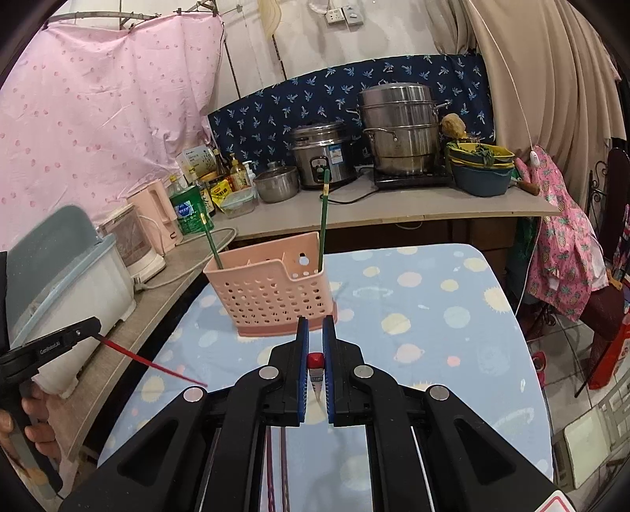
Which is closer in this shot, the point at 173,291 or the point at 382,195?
the point at 173,291

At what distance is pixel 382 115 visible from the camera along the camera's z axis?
2.158ft

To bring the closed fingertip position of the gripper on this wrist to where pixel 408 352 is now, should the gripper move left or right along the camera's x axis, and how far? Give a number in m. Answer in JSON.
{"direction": "right", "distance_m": 0.130}

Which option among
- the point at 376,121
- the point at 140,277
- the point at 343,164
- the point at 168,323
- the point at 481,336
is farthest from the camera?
the point at 343,164

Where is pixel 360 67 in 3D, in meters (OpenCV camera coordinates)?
(0.195, -0.882, 0.814)

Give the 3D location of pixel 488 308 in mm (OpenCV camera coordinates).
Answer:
(286, 72, 328)

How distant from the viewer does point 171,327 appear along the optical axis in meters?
0.507

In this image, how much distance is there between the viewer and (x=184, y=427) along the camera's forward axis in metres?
0.045

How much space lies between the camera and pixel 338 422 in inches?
2.45

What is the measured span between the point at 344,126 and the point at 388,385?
0.996 m

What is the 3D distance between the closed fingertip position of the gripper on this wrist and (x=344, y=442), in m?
0.203

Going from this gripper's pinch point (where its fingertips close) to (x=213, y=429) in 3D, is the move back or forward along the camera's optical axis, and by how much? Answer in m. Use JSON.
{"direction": "back", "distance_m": 0.073}

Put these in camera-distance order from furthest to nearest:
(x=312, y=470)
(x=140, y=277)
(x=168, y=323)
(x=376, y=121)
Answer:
(x=376, y=121), (x=140, y=277), (x=168, y=323), (x=312, y=470)

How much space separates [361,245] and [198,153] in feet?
3.194

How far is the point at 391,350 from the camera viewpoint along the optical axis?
326mm

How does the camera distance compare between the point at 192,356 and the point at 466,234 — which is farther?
the point at 466,234

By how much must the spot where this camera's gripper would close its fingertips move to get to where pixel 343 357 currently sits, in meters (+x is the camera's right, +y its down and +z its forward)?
(0.009, -0.003, -0.045)

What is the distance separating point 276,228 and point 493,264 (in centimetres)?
79.0

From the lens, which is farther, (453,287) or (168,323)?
(168,323)

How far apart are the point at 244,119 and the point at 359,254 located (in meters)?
1.011

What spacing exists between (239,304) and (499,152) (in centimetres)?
88.8

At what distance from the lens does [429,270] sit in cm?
44.9

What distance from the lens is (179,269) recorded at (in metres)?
0.595

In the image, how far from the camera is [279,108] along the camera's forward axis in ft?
3.320

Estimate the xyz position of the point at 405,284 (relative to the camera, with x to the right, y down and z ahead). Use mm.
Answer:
(167, 38, 434)

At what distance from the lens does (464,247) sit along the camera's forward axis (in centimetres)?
48.5

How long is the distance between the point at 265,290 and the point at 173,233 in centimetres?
59.5
